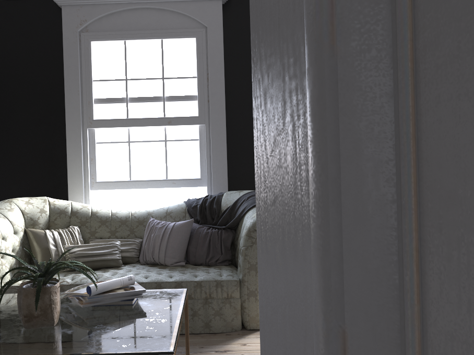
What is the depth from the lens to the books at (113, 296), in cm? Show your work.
Edge pixels: (84, 301), (145, 289)
Real size across the view ≈ 34.8 cm
Size in pixels = √((145 − 84)² + (301 − 289)²) = 62 px
Focal length ≈ 460 px
Distance = focal length × real size / size in pixels = 460 × 34.8 / 62 = 258.2 cm
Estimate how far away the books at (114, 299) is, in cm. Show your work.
Edge pixels: (75, 298), (144, 293)
Real size across the view ≈ 38.5 cm
Size in pixels = √((144 − 75)² + (298 − 293)²) = 69 px
Distance = focal length × real size / size in pixels = 460 × 38.5 / 69 = 256.7 cm
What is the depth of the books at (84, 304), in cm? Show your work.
Edge pixels: (71, 301), (137, 301)
Real size across the view ≈ 36.9 cm
Size in pixels = 137 − 71 = 66 px
Distance = focal length × real size / size in pixels = 460 × 36.9 / 66 = 257.2 cm
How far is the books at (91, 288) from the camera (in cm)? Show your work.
Edge pixels: (61, 296), (135, 280)
Real size across the view ≈ 42.2 cm
Size in pixels = √((135 − 61)² + (296 − 280)²) = 76 px
Distance = focal length × real size / size in pixels = 460 × 42.2 / 76 = 255.4 cm
